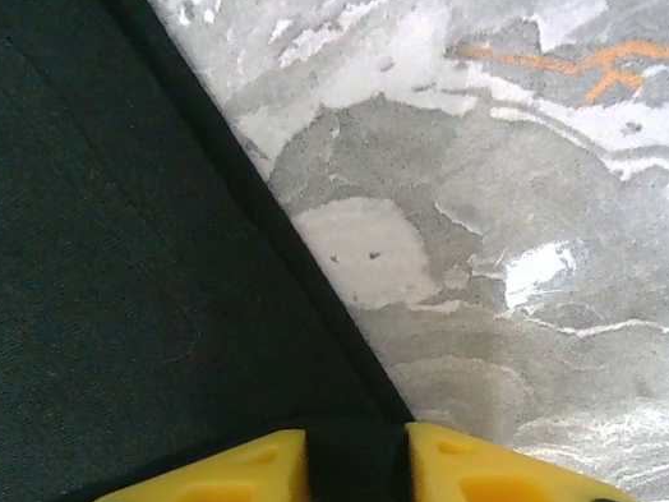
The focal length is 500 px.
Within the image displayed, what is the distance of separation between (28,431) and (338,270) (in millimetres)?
68

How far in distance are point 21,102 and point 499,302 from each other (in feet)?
0.27

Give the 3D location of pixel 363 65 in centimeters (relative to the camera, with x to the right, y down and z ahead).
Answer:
(0.4, -2.8, 7.4)

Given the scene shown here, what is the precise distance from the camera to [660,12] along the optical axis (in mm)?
70

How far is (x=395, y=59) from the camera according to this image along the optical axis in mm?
74

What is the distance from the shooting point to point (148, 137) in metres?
0.08

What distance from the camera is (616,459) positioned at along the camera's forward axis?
0.09 meters

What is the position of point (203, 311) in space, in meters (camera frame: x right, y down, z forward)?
(-0.022, 0.010, 0.086)

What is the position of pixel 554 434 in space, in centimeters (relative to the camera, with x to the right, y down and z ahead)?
(4.2, 3.5, 9.3)

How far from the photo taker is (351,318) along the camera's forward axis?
8.7 cm

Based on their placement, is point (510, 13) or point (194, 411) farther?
point (194, 411)

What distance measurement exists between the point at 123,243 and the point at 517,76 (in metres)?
0.07

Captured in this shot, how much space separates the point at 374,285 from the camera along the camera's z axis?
0.09 metres

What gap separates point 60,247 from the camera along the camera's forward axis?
0.276 ft

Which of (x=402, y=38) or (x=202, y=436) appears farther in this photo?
(x=202, y=436)

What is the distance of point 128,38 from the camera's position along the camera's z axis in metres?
0.07

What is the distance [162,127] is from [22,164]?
0.077 feet

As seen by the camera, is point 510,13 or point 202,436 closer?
point 510,13

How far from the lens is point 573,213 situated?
0.260 ft

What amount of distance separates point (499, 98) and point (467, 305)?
34 millimetres
